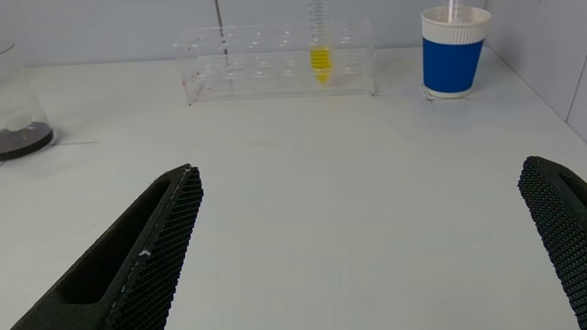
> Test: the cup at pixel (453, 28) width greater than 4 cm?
yes
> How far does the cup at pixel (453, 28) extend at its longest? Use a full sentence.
Measured end to end, the cup at pixel (453, 28) is approximately 11 cm.
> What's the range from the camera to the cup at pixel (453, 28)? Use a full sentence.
The cup at pixel (453, 28) sits 45 cm from the camera.
